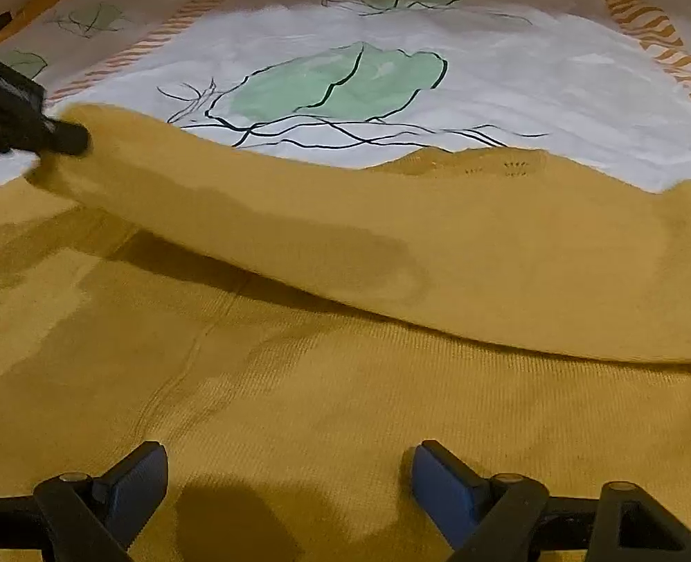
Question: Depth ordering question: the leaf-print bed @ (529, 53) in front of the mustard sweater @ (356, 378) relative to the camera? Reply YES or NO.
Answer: NO

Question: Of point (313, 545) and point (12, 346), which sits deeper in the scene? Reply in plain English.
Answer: point (12, 346)

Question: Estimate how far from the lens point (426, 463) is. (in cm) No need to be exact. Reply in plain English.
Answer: Looks like 12 centimetres.

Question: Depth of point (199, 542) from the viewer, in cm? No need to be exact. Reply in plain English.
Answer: Roughly 13 centimetres.

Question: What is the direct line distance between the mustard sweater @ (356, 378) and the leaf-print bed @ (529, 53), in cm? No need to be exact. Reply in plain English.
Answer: I'd say 48 centimetres.

